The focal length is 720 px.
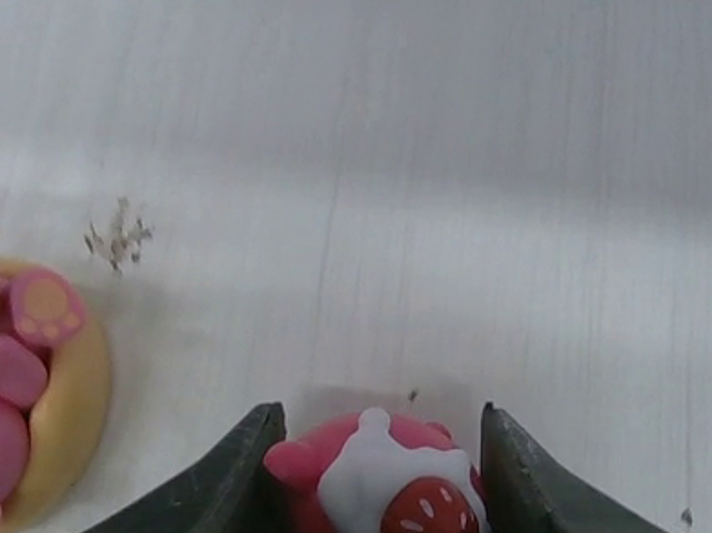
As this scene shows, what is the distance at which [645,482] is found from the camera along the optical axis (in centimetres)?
15.4

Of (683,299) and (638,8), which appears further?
(638,8)

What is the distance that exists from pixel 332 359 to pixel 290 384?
0.011 meters

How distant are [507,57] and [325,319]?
0.271ft

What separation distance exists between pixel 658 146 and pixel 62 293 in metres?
0.142

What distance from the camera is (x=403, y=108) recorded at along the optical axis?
0.184 meters

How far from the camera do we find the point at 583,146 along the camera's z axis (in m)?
0.179

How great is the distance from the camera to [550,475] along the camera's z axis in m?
0.099

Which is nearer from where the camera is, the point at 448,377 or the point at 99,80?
the point at 448,377

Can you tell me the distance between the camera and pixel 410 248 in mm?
172

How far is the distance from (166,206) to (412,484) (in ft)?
0.341

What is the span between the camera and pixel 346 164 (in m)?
0.179

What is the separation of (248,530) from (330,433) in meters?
0.031

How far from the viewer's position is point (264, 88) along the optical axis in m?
0.186

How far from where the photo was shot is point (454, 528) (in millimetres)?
98

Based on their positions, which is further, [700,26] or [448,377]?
[700,26]

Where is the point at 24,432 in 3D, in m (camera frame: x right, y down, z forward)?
(-0.064, 0.032, 0.139)

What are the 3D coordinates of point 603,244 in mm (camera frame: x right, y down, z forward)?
(60, -5, 171)

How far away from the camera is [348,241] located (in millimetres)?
173

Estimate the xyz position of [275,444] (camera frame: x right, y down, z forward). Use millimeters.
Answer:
(-14, 31, 123)

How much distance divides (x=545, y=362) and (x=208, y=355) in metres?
0.078
